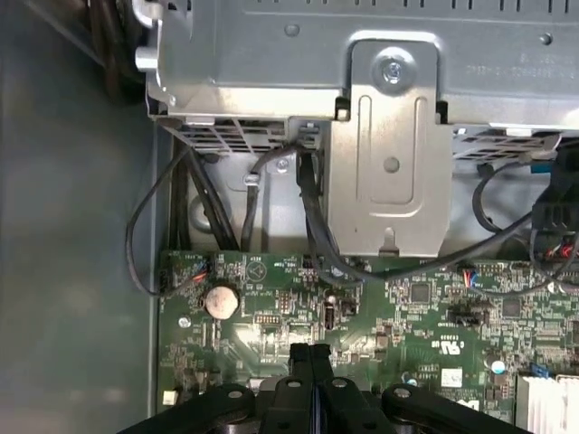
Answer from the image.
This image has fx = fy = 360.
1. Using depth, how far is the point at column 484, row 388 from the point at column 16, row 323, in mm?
Approximately 249 millimetres
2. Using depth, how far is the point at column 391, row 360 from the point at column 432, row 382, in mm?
Approximately 30 millimetres
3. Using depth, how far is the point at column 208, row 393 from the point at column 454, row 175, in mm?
Approximately 206 millimetres
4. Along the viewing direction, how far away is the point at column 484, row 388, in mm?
Approximately 224 millimetres
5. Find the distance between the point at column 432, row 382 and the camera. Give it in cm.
Approximately 22.4 centimetres
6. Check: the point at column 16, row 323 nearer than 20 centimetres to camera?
Yes
